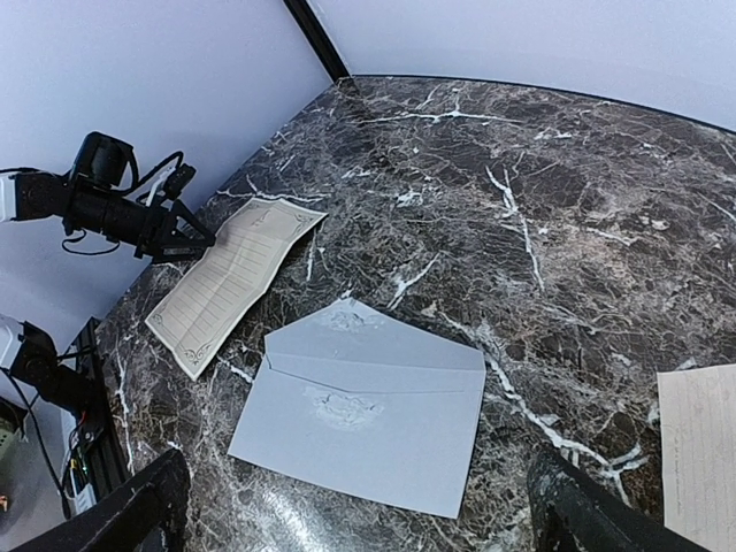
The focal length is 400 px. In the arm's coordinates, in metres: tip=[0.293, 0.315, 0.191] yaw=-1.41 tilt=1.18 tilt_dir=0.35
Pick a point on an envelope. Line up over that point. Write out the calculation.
Envelope: at (361, 408)
Going straight down, the gripper lands at: (472, 516)
Error right in the picture: about -0.079 m
Error up in the picture: about 0.094 m
Picture right, in the arm's axes = (cos(yaw), sin(yaw)) = (cos(-1.41), sin(-1.41)) = (0.160, -0.987)
Picture up, in the arm's axes = (-sin(yaw), cos(yaw)) = (0.987, 0.160)
Move = error right * picture right + error up * picture up = -0.079 * (0.160, -0.987) + 0.094 * (0.987, 0.160) = (0.080, 0.093) m
New position = tip + move = (0.293, 0.315) + (0.080, 0.093) = (0.373, 0.408) m
Distance to move = sqrt(0.080^2 + 0.093^2) = 0.123 m
Already lined up (within 0.02 m)? 0.123 >= 0.02, so no
